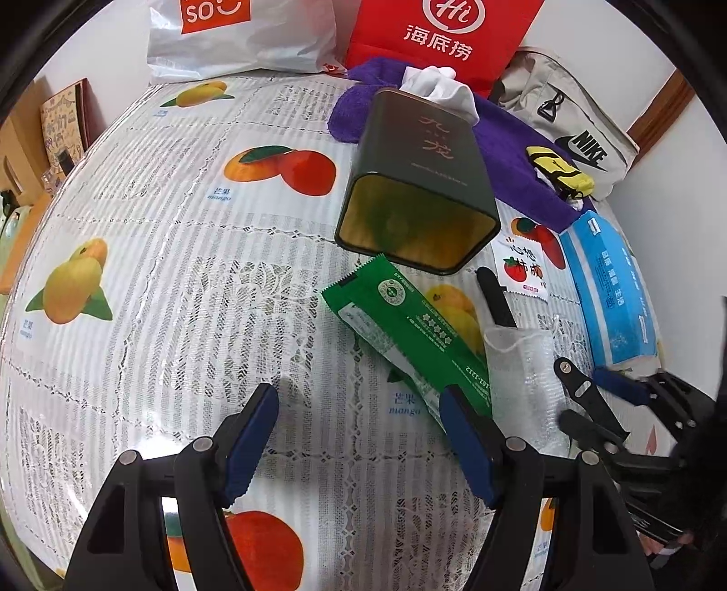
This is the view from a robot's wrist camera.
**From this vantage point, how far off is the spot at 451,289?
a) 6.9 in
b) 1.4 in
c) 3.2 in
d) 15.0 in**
a

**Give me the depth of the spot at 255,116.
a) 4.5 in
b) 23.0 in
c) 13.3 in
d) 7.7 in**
d

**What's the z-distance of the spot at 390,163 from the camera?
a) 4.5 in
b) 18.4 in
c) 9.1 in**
a

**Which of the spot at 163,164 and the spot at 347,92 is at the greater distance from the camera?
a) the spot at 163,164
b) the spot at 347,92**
b

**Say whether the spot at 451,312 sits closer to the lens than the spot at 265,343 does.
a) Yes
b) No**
b

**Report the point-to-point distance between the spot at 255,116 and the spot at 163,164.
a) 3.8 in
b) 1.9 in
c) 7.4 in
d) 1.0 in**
a

